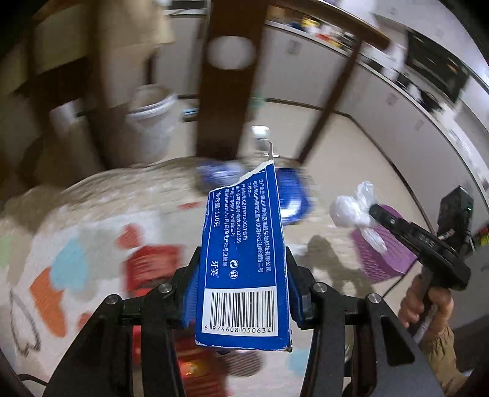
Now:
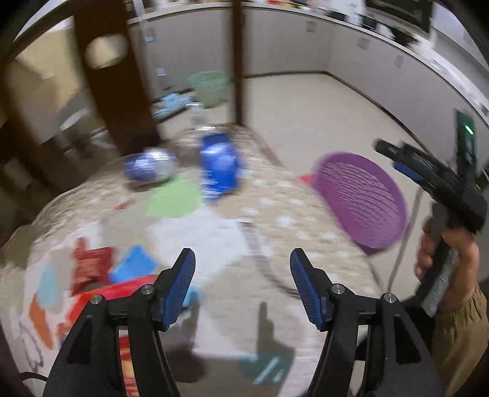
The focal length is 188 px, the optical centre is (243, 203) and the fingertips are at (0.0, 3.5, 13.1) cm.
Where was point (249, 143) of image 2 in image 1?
[307, 184]
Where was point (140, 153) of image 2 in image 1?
[220, 162]
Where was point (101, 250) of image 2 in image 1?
[168, 247]
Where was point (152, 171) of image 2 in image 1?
[228, 183]
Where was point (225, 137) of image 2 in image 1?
[294, 174]
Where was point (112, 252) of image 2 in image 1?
[178, 251]
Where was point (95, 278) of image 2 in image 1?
[164, 276]
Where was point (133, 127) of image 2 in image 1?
[215, 131]
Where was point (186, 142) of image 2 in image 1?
[255, 164]
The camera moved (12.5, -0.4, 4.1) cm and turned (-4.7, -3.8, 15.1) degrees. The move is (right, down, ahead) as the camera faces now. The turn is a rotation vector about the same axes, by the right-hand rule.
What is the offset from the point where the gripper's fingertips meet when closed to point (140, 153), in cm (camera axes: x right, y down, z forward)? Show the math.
In image 1: (220, 162)
Lens distortion: too large to triangulate
Estimated depth ≈ 27.5 cm
Right of the camera ≈ -17.3 cm
Down from the camera ≈ -8.3 cm
From the fingertips = (right, down, depth) - fingertips = (-17.3, -8.3, 27.5) - (0.0, 3.5, 13.1) = (-17.3, -11.8, 14.4) cm
Between the fingers? no
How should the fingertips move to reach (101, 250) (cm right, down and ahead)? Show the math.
In image 1: (168, 247)
Lens distortion: too large to triangulate
Estimated depth ≈ 19.3 cm
Right of the camera ≈ -18.8 cm
Down from the camera ≈ 6.3 cm
From the fingertips = (right, down, depth) - fingertips = (-18.8, 6.3, 19.3) - (0.0, 3.5, 13.1) = (-18.8, 2.8, 6.2) cm
Between the fingers? no
